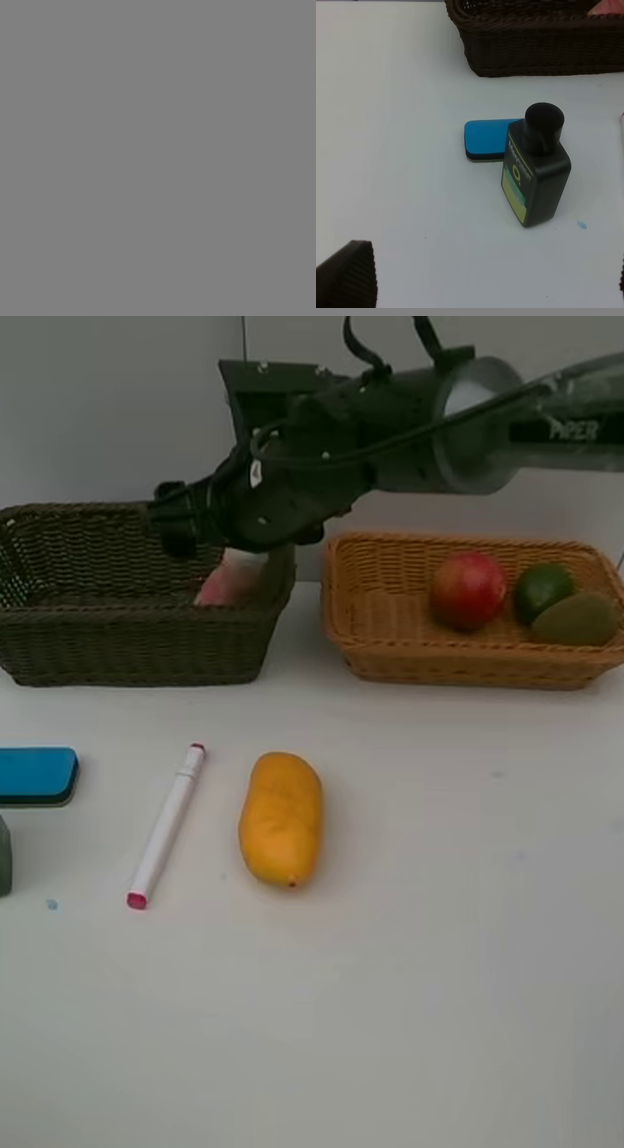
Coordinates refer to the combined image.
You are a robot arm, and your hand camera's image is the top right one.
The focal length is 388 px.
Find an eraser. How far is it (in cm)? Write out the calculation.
Location: (487, 138)
Opposite edges: (491, 119), (493, 161)
Apparent size = √((493 - 491)² + (161 - 119)²) = 42 px
Real size ≈ 5.1 cm
Depth = focal length × real size / apparent size = 388 × 5.1 / 42 = 47.1 cm
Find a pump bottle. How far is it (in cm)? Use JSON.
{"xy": [535, 169], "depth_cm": 32.3}
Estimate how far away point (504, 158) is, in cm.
38.2
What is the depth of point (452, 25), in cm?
58.4
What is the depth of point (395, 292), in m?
0.357
